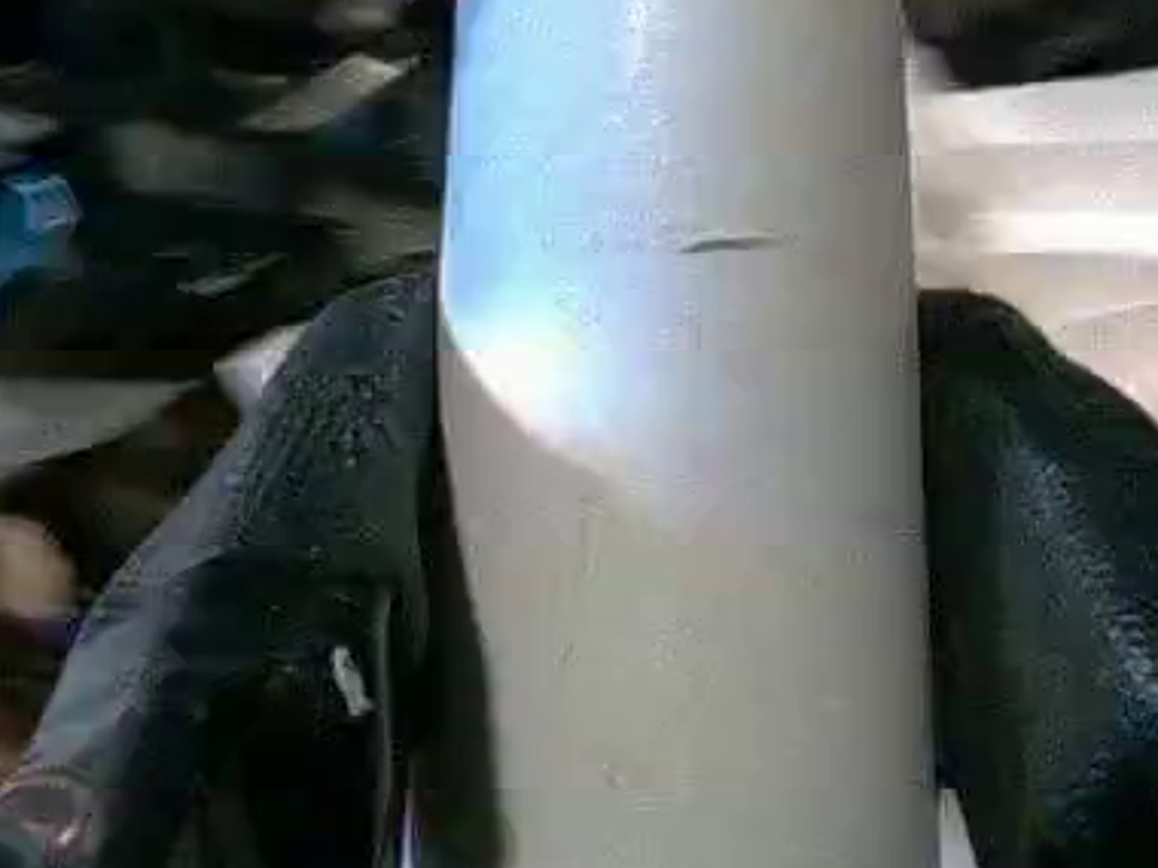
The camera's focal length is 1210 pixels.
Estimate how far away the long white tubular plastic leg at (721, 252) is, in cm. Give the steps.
Real size ≈ 3.6 cm
Edges: (443, 265), (909, 244)
Size in the image = √((909 − 443)² + (265 − 244)²) = 466 px
Distance = focal length × real size / size in the image = 1210 × 3.6 / 466 = 9.3 cm
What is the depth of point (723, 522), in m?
0.080
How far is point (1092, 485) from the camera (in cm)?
7.6
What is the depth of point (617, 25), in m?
0.090
